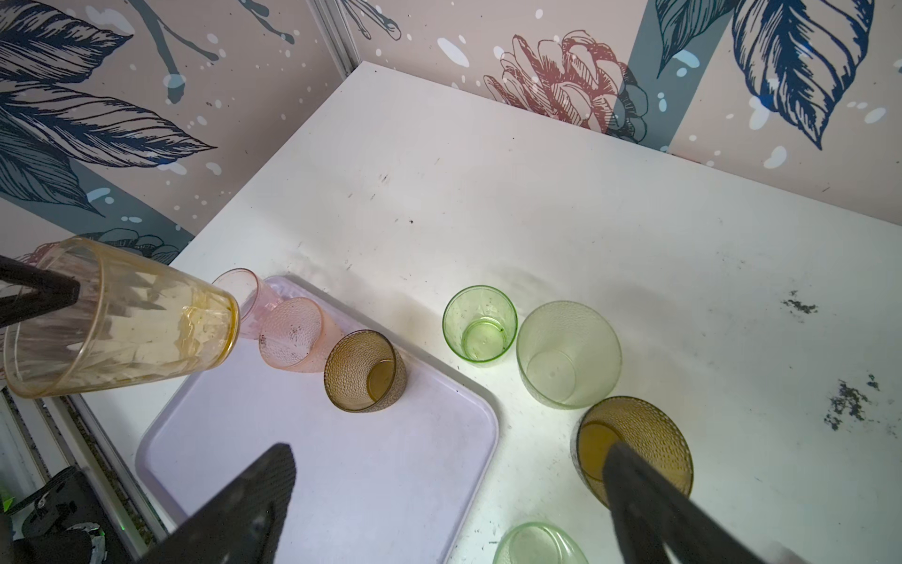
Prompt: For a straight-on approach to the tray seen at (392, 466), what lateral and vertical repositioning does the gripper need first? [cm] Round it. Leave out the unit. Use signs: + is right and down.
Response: (-6, 23)

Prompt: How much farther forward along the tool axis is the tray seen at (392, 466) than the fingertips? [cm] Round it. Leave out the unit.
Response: 16

